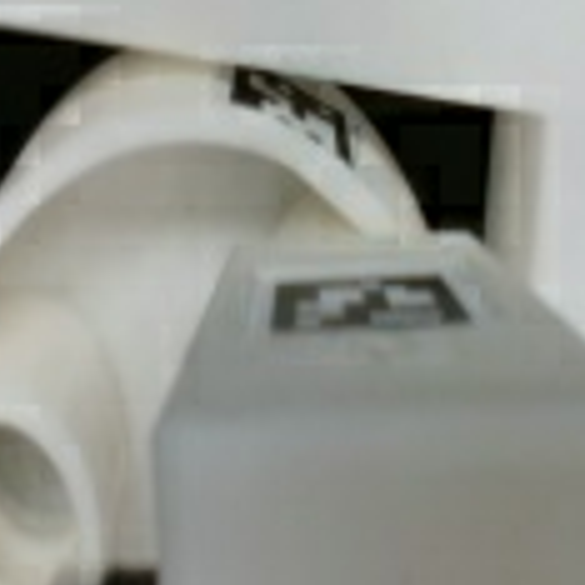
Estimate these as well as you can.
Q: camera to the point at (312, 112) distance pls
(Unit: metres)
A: 0.128 metres
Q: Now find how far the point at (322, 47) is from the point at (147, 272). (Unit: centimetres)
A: 4.6 centimetres
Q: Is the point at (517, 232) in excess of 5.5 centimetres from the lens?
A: yes
